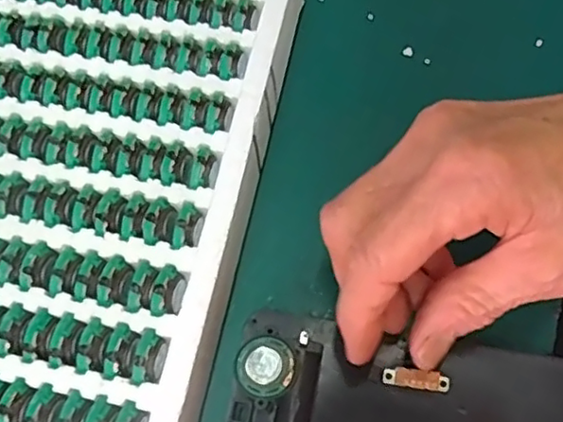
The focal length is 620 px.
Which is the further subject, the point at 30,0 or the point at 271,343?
the point at 30,0

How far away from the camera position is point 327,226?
209mm

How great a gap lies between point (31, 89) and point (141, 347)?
0.404 feet

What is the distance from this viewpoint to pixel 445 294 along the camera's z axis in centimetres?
20.4

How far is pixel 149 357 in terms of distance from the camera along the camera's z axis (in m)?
0.219

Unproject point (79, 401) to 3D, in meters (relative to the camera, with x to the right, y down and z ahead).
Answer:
(-0.070, 0.066, 0.217)

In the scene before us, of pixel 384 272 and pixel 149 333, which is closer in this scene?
pixel 384 272

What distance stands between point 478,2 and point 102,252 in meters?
0.209

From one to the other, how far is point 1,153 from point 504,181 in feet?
0.642

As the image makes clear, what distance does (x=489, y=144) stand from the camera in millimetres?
170

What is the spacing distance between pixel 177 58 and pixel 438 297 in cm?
14.9

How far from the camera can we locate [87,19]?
279 mm

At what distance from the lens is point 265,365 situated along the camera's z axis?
21.4 cm

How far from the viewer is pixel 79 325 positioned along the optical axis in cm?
22.8

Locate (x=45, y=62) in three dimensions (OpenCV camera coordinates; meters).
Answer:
(-0.101, -0.063, 0.271)

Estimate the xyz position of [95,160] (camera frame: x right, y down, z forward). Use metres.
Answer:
(-0.074, -0.020, 0.251)

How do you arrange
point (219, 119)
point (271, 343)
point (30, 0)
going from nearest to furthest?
1. point (271, 343)
2. point (219, 119)
3. point (30, 0)

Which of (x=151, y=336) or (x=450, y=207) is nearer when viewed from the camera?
(x=450, y=207)

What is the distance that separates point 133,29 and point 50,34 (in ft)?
0.119

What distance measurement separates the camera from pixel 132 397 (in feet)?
0.712

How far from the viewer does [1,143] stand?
0.258 m

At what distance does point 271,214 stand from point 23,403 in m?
0.117

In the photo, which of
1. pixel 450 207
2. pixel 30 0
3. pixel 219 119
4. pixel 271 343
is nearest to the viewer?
pixel 450 207
